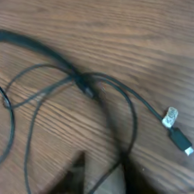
To be level with the black plug seen at (181, 143), the gripper must still advance six centimetres.
Relative to the gripper, the pale tag seen at (169, 116) is on the right.
Measured sideways from the fingers, the position of the black plug seen at (181, 143) is seven centimetres to the right.
